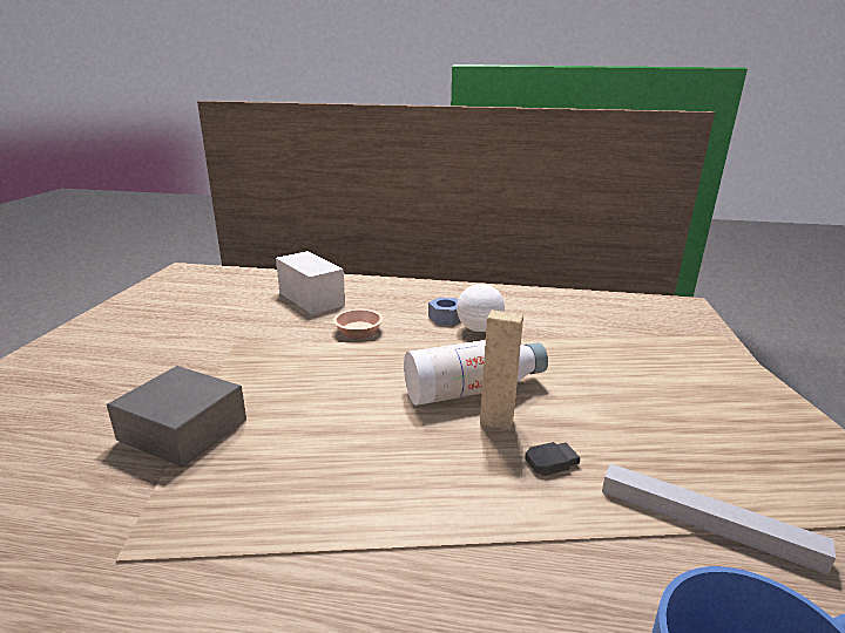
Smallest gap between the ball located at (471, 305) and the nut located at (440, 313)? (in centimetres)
0.7 centimeters.
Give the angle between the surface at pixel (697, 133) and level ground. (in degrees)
90 deg.
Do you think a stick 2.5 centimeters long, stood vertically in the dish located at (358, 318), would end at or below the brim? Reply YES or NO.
NO.
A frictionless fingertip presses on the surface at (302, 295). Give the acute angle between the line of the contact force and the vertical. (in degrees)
90 deg.
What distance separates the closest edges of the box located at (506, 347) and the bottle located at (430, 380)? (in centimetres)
1.5 centimeters.
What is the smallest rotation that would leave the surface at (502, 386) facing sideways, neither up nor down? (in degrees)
0 deg.
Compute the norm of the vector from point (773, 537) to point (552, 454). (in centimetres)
14.9 centimeters.
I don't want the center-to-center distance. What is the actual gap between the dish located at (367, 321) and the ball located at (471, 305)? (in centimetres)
8.8 centimeters.
